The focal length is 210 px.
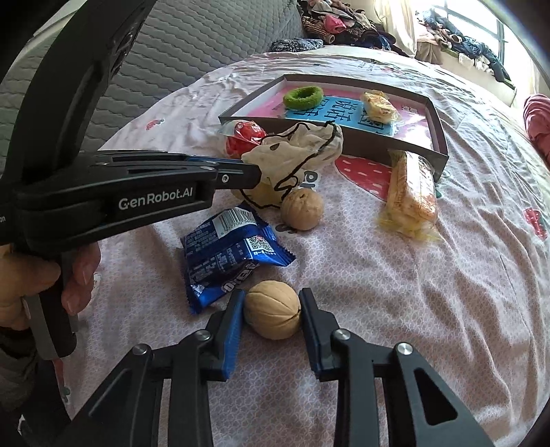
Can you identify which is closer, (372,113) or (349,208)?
(349,208)

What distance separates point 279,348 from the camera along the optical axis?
108 mm

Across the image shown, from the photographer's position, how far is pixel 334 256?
0.138 m

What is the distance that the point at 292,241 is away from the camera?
149 mm

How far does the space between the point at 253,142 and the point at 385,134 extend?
6.87 inches

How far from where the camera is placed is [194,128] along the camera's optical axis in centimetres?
31.5

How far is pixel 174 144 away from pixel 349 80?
346mm

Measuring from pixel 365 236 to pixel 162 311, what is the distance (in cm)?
15.9

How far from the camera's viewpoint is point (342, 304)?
0.386 feet

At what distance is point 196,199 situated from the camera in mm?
89

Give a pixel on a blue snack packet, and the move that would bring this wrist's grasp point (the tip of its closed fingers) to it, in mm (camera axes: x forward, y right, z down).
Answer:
(230, 254), offset (0, -27, -28)

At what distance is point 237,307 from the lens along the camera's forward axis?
9.8cm

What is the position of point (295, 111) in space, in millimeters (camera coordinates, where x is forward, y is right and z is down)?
(291, 36, -206)

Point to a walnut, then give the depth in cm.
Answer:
(273, 315), 9.9 cm

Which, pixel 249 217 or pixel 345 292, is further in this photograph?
pixel 249 217

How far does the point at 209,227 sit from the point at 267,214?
0.049 m

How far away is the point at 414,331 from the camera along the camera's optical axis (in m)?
0.098

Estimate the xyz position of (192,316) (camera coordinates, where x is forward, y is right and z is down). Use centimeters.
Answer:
(12.9, -5.5, 5.1)
